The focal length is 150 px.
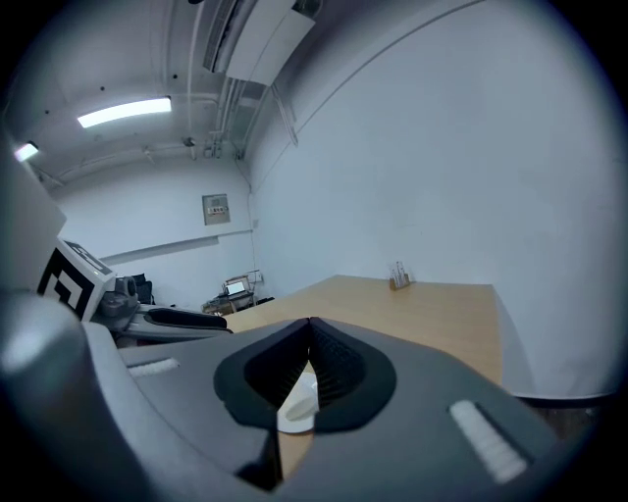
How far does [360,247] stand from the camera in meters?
0.899

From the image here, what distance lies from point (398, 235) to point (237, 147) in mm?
2678

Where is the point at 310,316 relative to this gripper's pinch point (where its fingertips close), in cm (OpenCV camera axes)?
(-0.3, 23.6, 49.1)

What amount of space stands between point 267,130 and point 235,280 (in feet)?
6.979

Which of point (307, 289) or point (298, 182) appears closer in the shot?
point (307, 289)

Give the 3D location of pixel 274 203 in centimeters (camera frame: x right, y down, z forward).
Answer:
(-46.6, -54.1, 172.0)

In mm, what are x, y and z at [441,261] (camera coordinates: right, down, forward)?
(574, 59, 544)

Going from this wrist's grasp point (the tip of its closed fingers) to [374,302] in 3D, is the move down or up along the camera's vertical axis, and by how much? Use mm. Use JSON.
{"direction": "down", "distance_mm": 178}

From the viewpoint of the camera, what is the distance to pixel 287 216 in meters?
1.521

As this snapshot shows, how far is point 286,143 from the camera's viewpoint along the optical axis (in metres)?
1.299

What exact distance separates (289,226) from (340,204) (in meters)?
0.714

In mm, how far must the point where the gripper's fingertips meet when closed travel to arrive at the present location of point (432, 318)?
490

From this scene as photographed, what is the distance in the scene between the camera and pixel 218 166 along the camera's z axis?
2075 millimetres

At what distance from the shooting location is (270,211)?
1840 millimetres

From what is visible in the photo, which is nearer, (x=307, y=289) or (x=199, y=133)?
(x=307, y=289)

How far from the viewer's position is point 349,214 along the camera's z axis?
0.910 m

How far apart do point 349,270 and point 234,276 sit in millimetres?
2078

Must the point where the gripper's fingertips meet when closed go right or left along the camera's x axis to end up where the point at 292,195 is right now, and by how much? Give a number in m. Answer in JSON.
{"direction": "left", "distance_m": 0.185}

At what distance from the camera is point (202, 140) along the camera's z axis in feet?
5.293

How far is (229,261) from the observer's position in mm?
2273

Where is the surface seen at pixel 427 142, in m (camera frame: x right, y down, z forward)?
(0.499, -0.461, 0.470)

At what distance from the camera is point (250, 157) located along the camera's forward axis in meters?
2.120

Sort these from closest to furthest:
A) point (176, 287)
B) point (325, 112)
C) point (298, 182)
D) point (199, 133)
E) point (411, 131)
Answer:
point (411, 131)
point (325, 112)
point (298, 182)
point (199, 133)
point (176, 287)

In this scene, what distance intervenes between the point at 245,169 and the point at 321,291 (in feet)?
8.379

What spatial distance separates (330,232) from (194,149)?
2490mm

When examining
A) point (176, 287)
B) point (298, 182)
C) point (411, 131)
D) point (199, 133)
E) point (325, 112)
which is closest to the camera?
point (411, 131)

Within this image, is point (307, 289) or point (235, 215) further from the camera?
point (235, 215)
